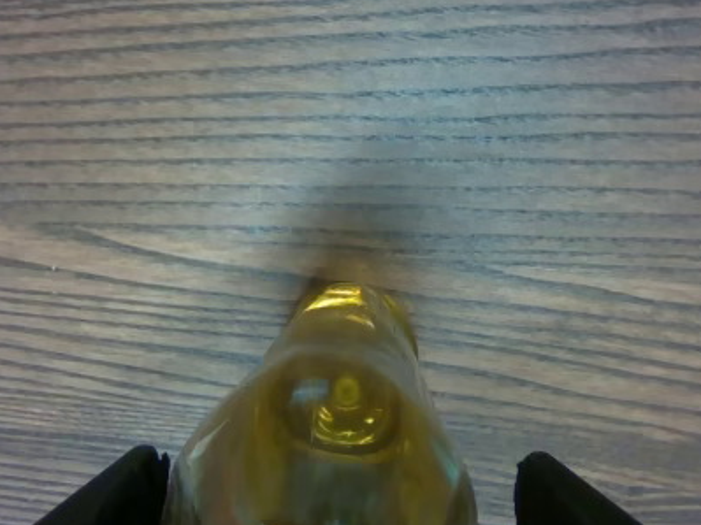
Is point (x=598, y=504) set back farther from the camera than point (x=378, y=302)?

nope

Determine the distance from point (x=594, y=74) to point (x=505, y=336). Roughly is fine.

approximately 92 mm

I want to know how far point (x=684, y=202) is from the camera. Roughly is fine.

approximately 189 mm

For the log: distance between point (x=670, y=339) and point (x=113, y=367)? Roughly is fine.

approximately 193 mm

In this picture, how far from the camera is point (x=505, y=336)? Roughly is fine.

approximately 194 mm

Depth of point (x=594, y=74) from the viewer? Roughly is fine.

approximately 188 mm

